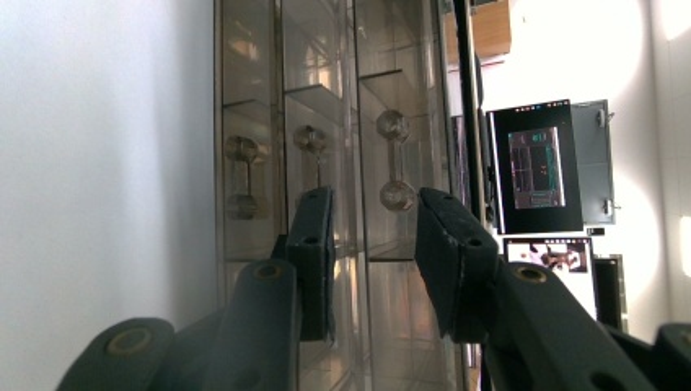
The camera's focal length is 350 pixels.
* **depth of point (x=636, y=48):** 3.33 m
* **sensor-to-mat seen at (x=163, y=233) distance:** can't see any mat
